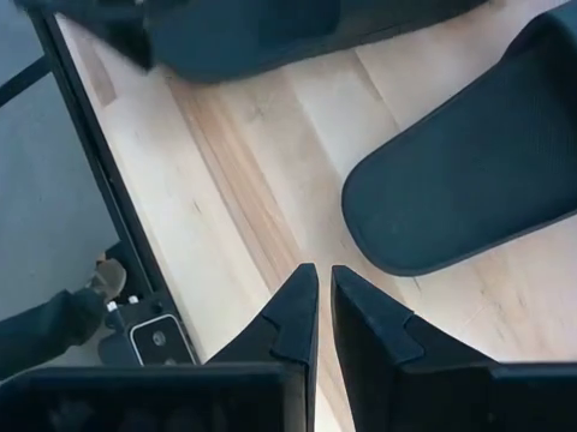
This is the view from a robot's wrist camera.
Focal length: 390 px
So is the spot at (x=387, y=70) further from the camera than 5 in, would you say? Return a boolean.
true

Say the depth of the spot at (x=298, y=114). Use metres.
0.257 m from the camera.

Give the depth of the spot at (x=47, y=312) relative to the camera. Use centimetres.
It's roughly 114.5 cm from the lens.

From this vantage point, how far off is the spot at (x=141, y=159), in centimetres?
Depth: 28.6 cm.

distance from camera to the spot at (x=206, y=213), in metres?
0.271 m.

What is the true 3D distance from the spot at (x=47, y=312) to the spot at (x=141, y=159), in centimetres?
About 109.4 cm apart.

